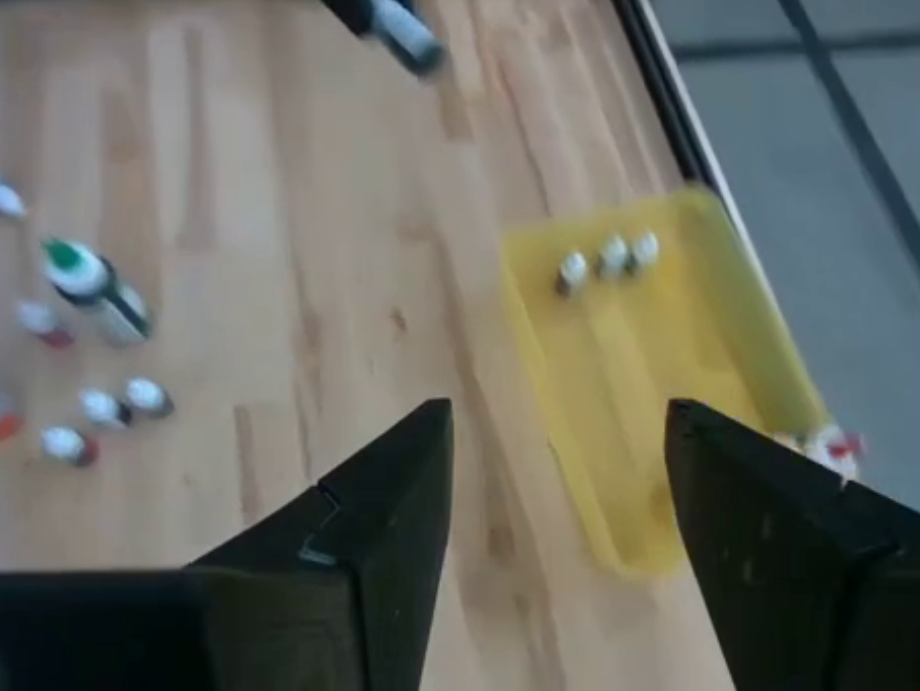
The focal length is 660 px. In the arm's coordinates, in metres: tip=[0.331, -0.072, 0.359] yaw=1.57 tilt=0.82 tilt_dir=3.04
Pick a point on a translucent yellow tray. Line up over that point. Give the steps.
Translucent yellow tray: pixel (665, 335)
Going straight down, the gripper lands at: (468, 589)
Gap right in the picture ≈ 0.156 m
Gap up in the picture ≈ 0.195 m
Picture right, in the arm's axes = (cos(yaw), sin(yaw)) = (cos(1.57), sin(1.57)) = (0.001, 1.000)
Picture up, in the arm's axes = (-sin(yaw), cos(yaw)) = (-1.000, 0.001)
Move = gap right × picture right + gap up × picture up = 0.156 × (0.001, 1.000) + 0.195 × (-1.000, 0.001) = (-0.195, 0.156) m
Target = tip + move = (0.331, -0.072) + (-0.195, 0.156) = (0.136, 0.084) m
Distance to move = √((-0.195)² + 0.156²) = 0.250 m
Lined up to begin with (within 0.02 m)? 0.250 ≥ 0.02, so no
